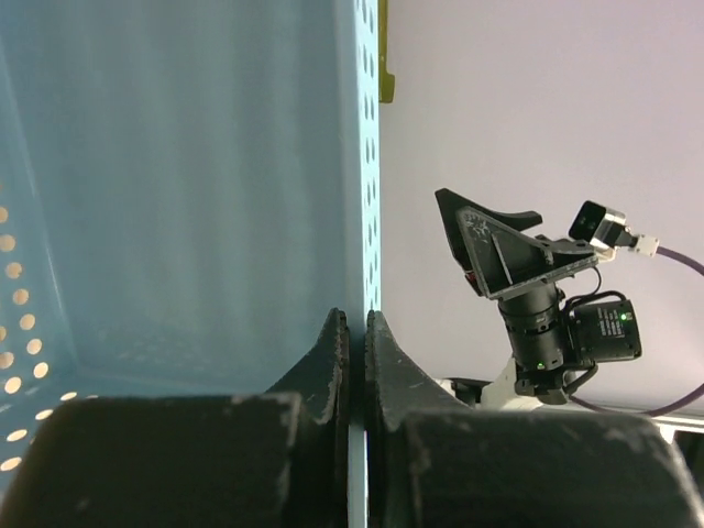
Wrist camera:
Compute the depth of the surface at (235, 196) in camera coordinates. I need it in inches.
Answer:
I'd say 8.0 in.
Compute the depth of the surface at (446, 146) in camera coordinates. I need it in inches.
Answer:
I'd say 30.8 in.
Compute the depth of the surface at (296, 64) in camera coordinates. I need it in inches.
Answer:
I'd say 7.0 in.
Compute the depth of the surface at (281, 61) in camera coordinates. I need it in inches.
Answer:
I'd say 7.1 in.
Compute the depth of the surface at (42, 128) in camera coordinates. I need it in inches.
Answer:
I'd say 8.6 in.
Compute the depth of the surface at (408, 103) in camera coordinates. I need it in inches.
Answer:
I'd say 30.4 in.
